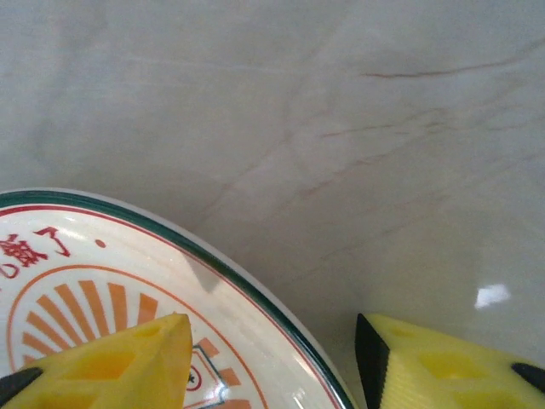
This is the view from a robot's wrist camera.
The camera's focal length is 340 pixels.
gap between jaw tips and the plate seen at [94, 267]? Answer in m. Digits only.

0.055

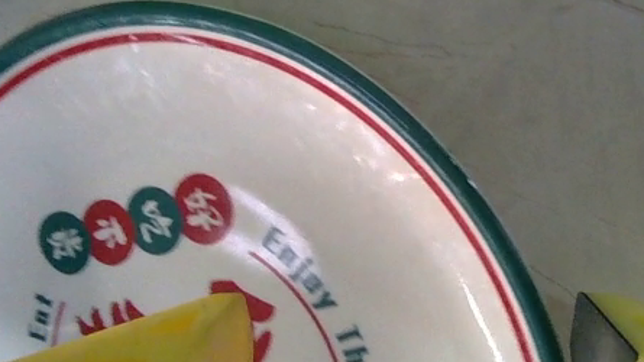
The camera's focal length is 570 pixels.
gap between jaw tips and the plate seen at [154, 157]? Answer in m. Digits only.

0.080

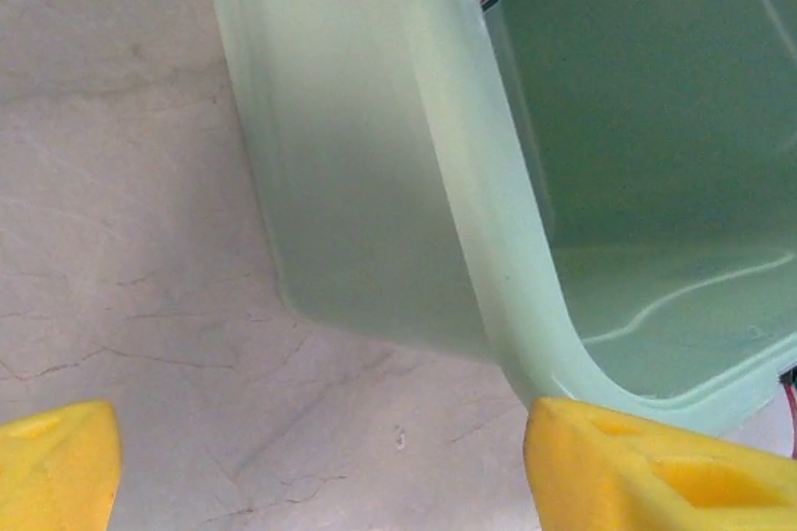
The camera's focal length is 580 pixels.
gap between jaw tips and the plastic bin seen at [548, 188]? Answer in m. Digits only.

0.330

